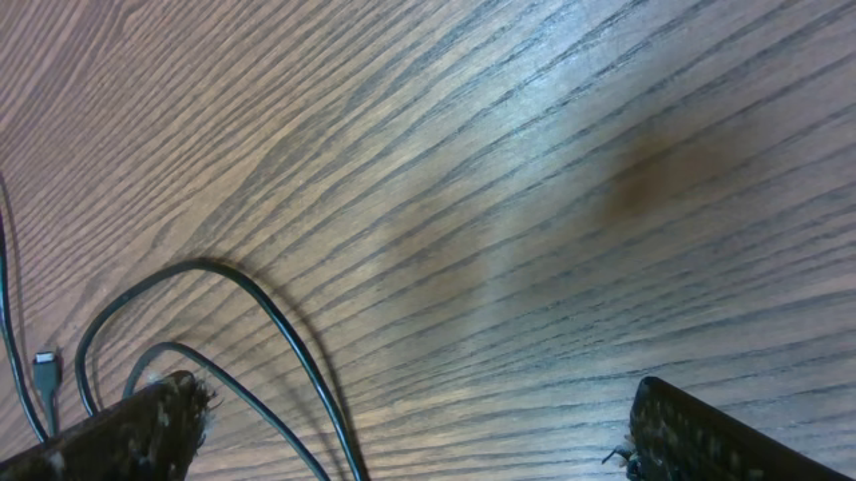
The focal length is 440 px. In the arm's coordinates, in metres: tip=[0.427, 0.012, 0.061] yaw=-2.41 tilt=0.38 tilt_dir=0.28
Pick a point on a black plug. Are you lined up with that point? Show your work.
Black plug: at (46, 365)
Spot straight below the gripper: (488, 289)
Error right in the picture ≈ -0.286 m
Error up in the picture ≈ -0.094 m
Picture right, in the arm's axes = (cos(yaw), sin(yaw)) = (cos(-2.41), sin(-2.41)) = (-0.744, -0.668)
Picture up, in the arm's axes = (-sin(yaw), cos(yaw)) = (0.668, -0.744)
Move = error right × picture right + error up × picture up = -0.286 × (-0.744, -0.668) + (-0.094) × (0.668, -0.744) = (0.150, 0.261) m
Goal = tip + move = (0.427, 0.012) + (0.150, 0.261) = (0.577, 0.273) m
Distance to move = √(0.150² + 0.261²) = 0.301 m
Lined up (within 0.02 m)? 0.301 ≥ 0.02, so no
